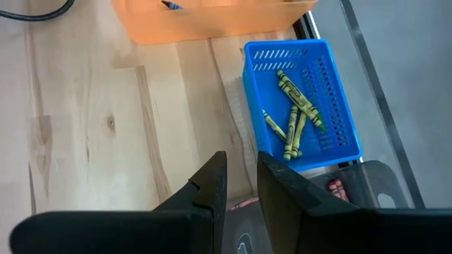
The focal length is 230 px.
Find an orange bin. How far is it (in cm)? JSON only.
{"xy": [209, 18], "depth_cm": 27.9}
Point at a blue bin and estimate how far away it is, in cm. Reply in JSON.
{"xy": [301, 57], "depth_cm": 30.8}
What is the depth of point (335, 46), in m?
1.459
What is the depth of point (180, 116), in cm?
28.3
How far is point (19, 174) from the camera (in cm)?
23.2
